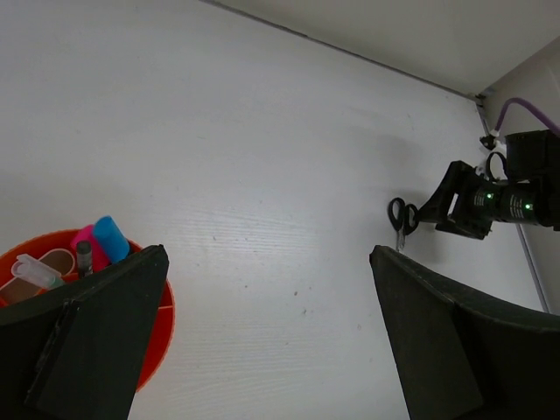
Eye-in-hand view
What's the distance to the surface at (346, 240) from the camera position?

52.6 cm

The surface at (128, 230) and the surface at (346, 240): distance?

30.7 cm

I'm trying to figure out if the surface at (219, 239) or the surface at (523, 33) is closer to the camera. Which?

the surface at (219, 239)

